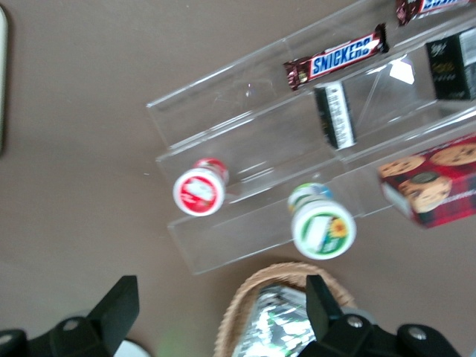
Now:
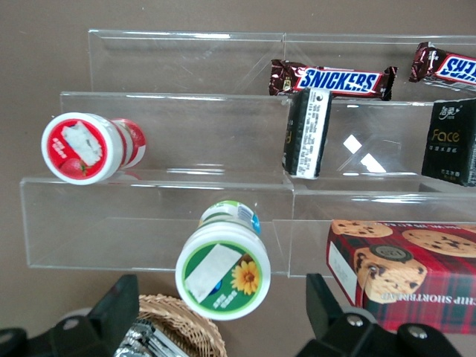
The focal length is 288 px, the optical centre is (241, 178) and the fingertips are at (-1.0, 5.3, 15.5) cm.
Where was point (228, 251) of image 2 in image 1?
[321, 218]
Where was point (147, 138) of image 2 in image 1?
[225, 164]
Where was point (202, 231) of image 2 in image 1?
[300, 213]
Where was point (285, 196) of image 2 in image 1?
[338, 165]
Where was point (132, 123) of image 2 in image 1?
[211, 159]
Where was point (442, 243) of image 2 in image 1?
[460, 155]
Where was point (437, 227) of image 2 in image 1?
[457, 142]
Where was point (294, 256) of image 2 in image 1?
[362, 202]
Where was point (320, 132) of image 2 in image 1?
[344, 112]
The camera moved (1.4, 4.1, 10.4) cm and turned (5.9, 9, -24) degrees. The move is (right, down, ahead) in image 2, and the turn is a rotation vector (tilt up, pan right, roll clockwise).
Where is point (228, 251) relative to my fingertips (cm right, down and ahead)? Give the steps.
Same point in image 1: (321, 218)
Lens distortion: small
Corrected for the turn = (321, 218) rotated by (-5.9, -9, 24) degrees = (248, 267)
Disparity in x = 248 − 228 = 20 px
Pixels from centre = 248 − 241 = 7 px
Depth = (focal length × move right − pixels from centre × move ahead) / disparity = (288 × 1.4 − 7 × 10.4) / 20 = (403.2 − 72.8) / 20 = 330.4 / 20 = 16.5 cm
Right of the camera = (x − centre x) × depth / focal length = (228 − 241) × 16.5 / 288 = -0.7 cm
Down from the camera = (y − centre y) × depth / focal length = (251 − 178) × 16.5 / 288 = 4.2 cm
Offset = (right, down, depth) − fingertips = (-0.7, 4.2, 16.5) − (-1.0, 5.3, 15.5) = (0.3, -1.1, 1.0) cm
Would the fingertips close on that exact spot? maybe
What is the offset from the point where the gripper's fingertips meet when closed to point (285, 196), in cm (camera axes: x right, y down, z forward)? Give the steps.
Same point in image 1: (338, 165)
Lens distortion: small
Corrected for the turn = (338, 165) rotated by (-5.9, -9, 24) degrees = (282, 224)
Disparity in y = 224 − 196 = 28 px
Pixels from centre = 224 − 178 = 46 px
Depth = (focal length × move down − pixels from centre × move ahead) / disparity = (288 × 4.1 − 46 × 10.4) / 28 = (1180.8 − 478.4) / 28 = 702.4 / 28 = 25.1 cm
Right of the camera = (x − centre x) × depth / focal length = (285 − 241) × 25.1 / 288 = 3.8 cm
Down from the camera = (y − centre y) × depth / focal length = (196 − 178) × 25.1 / 288 = 1.6 cm
Offset = (right, down, depth) − fingertips = (3.8, 1.6, 25.1) − (-1.0, 5.3, 15.5) = (4.8, -3.7, 9.6) cm
Would the fingertips close on that exact spot? no
